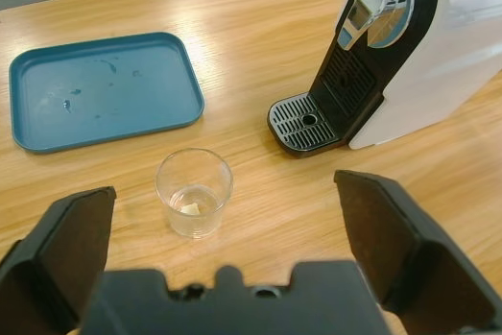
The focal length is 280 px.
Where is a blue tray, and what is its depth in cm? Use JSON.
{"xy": [86, 93], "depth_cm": 38.5}
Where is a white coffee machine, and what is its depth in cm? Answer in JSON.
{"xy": [428, 29], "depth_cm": 22.1}
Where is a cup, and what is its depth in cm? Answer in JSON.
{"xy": [179, 190], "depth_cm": 34.2}
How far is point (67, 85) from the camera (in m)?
0.387
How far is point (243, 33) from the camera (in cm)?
45.8
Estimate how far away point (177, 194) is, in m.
0.339
